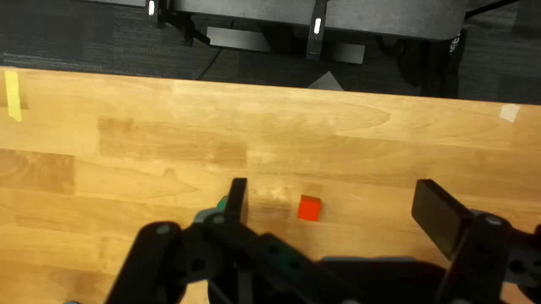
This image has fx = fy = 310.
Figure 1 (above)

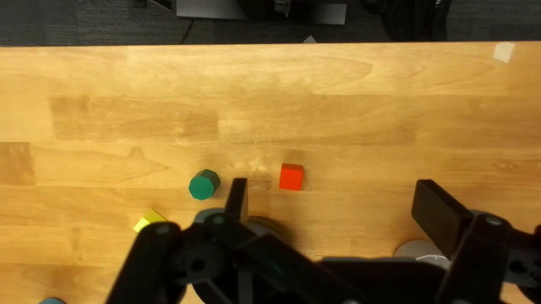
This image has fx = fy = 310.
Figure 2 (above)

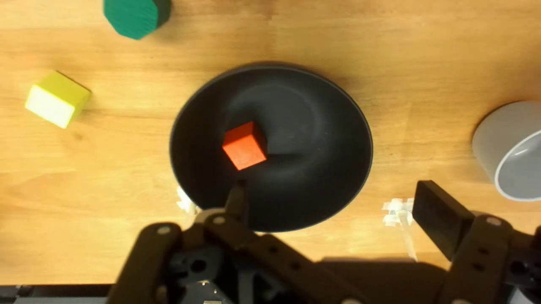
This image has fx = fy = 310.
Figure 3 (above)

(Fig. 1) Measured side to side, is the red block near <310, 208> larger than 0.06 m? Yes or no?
no
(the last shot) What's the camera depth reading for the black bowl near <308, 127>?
Looks like 0.31 m.
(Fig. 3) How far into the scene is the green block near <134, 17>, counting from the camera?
I'd say 0.22 m.
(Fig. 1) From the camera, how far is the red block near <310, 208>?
Maybe 0.50 m.
